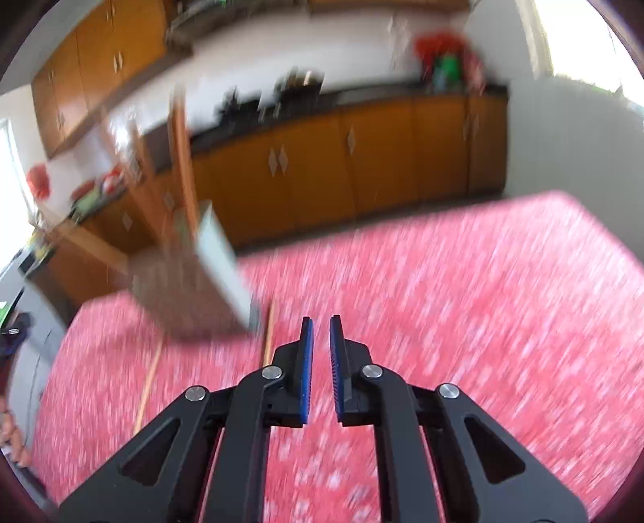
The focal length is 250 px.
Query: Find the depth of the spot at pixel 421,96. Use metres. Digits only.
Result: 1.045
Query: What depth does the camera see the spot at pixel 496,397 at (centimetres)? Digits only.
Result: 15.0
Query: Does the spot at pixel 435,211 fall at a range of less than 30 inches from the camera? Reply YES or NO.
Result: NO
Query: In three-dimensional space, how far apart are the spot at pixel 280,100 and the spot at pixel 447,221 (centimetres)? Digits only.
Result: 134.8
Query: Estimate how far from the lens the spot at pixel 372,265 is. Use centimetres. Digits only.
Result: 32.5
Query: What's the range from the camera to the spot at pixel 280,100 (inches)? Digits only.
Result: 49.5
